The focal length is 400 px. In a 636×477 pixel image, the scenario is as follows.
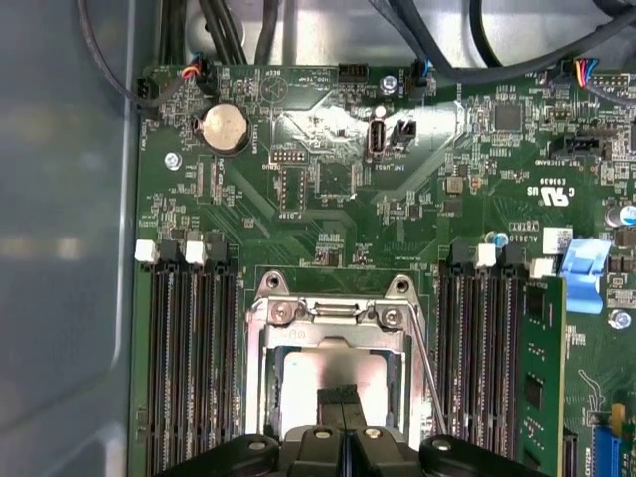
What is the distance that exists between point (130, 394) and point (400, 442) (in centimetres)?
12.4

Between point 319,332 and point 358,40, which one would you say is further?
point 358,40

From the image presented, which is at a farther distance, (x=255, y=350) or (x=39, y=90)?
(x=255, y=350)

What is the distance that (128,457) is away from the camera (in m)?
0.172

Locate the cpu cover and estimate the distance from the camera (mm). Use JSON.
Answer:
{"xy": [266, 343], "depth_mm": 166}

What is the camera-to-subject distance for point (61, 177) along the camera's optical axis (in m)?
0.131

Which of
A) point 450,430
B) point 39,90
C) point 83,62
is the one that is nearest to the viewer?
point 39,90

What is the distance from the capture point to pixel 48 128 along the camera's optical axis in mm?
125

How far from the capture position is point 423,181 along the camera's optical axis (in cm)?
17.1

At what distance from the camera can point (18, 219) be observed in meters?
0.114

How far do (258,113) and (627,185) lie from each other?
16.2cm

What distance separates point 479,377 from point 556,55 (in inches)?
5.39

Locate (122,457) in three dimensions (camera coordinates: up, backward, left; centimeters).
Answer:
(-9.5, -17.2, 8.5)

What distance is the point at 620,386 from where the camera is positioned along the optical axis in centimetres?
16.6

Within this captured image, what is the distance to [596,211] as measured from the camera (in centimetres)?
16.7

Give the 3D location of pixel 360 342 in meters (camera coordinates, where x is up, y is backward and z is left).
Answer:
(-0.041, -0.163, -0.018)

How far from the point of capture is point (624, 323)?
16.5cm

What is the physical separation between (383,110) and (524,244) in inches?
3.28
